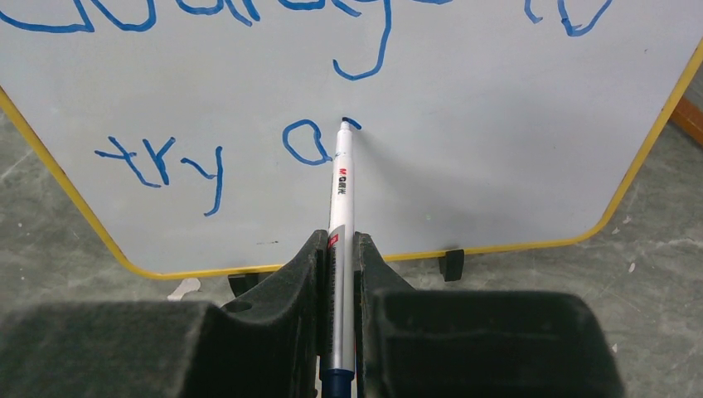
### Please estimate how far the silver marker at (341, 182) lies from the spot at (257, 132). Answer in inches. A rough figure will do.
Best guess: 3 in.

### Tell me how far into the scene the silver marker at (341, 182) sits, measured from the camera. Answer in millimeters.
Maybe 152 mm.

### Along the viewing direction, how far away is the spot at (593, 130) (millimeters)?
Looks like 206 mm.

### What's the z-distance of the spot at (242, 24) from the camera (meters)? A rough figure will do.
Roughly 0.16 m.

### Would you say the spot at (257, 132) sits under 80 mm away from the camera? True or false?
False

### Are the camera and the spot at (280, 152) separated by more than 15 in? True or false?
False

